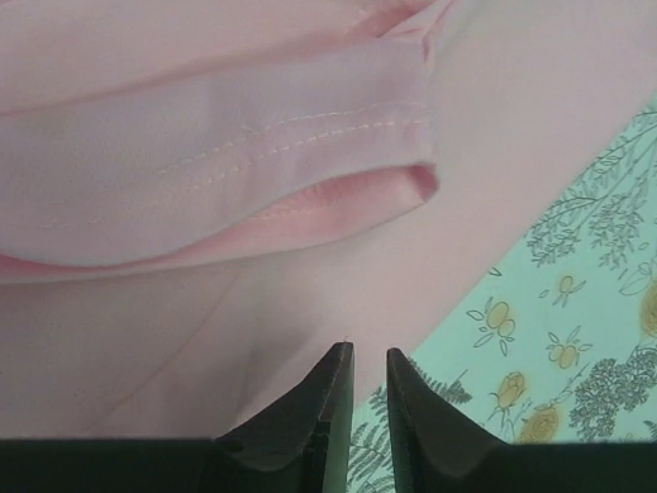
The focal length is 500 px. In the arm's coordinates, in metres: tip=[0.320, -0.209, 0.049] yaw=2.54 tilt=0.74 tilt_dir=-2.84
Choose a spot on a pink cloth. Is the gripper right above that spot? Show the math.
Pink cloth: at (199, 155)
Where the gripper would land: (323, 322)
Error right in the image ≈ -0.041 m
Error up in the image ≈ 0.059 m
Image right, in the arm's axes = (cos(yaw), sin(yaw)) = (cos(2.54), sin(2.54)) = (-0.824, 0.566)
Image up, in the arm's axes = (-sin(yaw), cos(yaw)) = (-0.566, -0.824)
Move = error right × image right + error up × image up = -0.041 × (-0.824, 0.566) + 0.059 × (-0.566, -0.824) = (0.000, -0.072) m
Goal = tip + move = (0.320, -0.209) + (0.000, -0.072) = (0.320, -0.281) m
Distance to move = √(0.000² + (-0.072)²) = 0.072 m
Lined up (within 0.02 m)? 0.072 ≥ 0.02, so no
